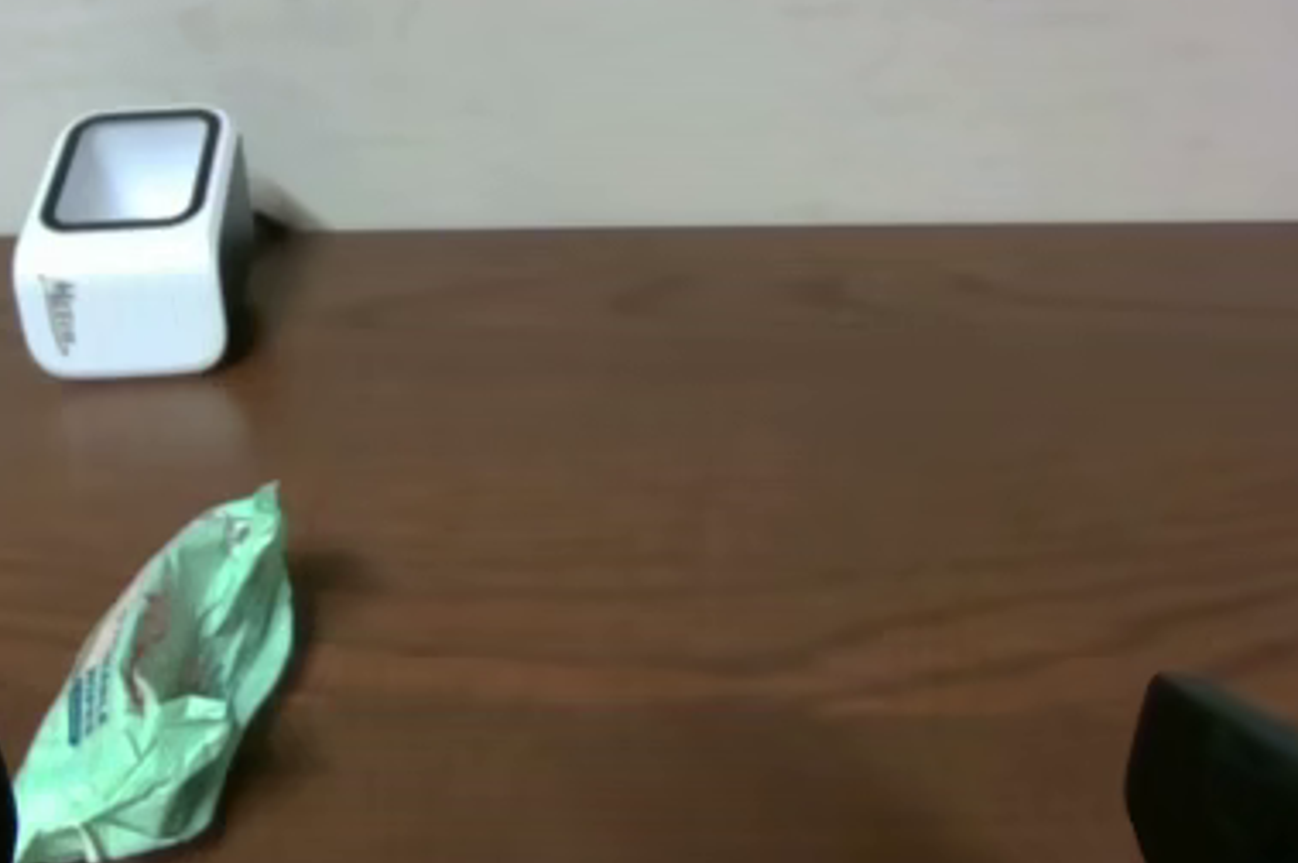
The span of the packet at (186,652) from edge to edge is 0.047 meters.
